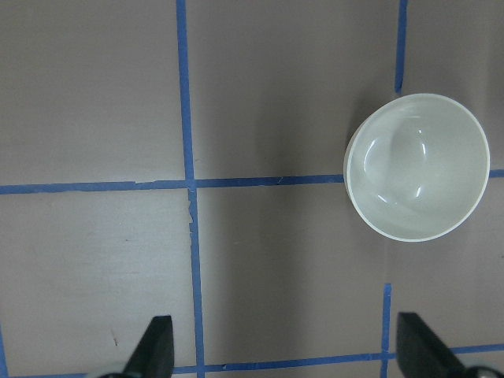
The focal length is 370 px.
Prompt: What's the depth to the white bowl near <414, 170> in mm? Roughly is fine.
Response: It's about 436 mm away.

